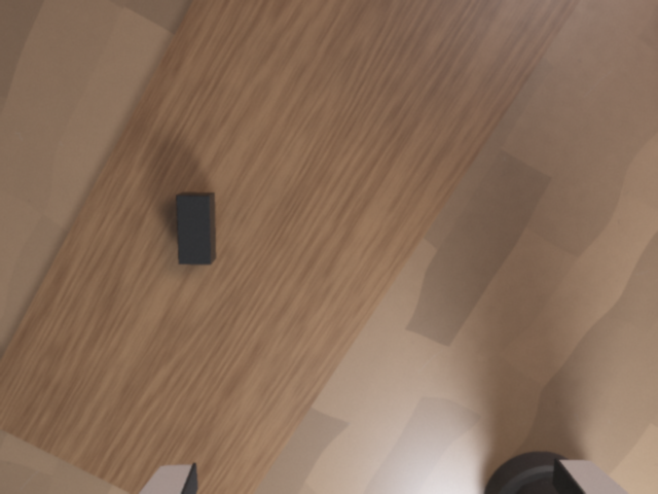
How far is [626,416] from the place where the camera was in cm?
42.4

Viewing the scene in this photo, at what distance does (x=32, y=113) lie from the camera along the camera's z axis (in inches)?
14.17

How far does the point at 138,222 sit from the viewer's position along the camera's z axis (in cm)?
37.5

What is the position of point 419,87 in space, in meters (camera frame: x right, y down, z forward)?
(0.065, -0.113, 0.363)

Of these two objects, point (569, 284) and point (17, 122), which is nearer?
point (17, 122)

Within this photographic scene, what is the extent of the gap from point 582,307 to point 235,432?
294 mm

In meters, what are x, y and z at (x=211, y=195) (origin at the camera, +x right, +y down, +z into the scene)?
(-0.083, -0.036, 0.358)

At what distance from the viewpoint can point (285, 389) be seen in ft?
1.33

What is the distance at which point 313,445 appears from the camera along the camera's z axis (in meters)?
0.42

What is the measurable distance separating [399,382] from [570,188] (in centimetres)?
19.9

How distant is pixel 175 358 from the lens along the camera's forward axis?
0.40 metres

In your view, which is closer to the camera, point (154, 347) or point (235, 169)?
point (235, 169)

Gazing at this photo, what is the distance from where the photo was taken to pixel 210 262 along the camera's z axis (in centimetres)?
36.1

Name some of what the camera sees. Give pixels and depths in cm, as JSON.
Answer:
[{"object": "block", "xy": [195, 227], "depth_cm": 35.5}]

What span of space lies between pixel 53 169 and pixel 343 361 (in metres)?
0.26

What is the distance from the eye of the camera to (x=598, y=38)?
0.36m

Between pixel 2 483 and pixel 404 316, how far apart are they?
354mm
